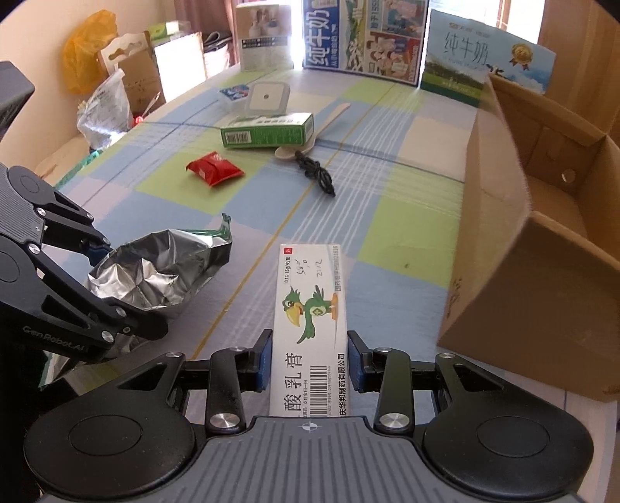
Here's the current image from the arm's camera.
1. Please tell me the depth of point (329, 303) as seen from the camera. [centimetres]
13.1
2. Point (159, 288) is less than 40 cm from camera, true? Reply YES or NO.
YES.
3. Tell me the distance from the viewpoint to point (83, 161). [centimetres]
66.3
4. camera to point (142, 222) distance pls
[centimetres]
28.8
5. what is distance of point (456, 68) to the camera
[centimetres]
44.9
